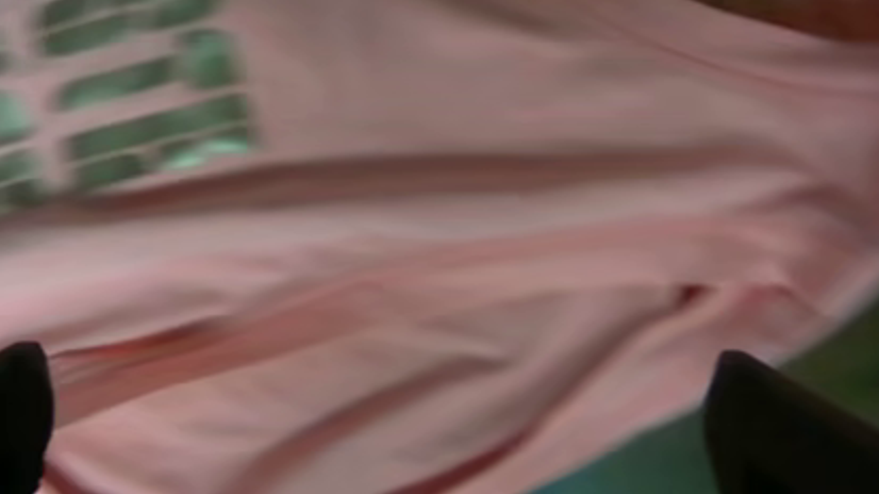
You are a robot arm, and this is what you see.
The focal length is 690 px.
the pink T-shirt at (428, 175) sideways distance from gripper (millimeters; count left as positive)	-15
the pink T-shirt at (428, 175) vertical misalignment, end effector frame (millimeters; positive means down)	26
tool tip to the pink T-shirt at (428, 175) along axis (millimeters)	122
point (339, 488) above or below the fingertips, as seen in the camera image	below
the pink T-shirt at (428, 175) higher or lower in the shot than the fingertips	higher
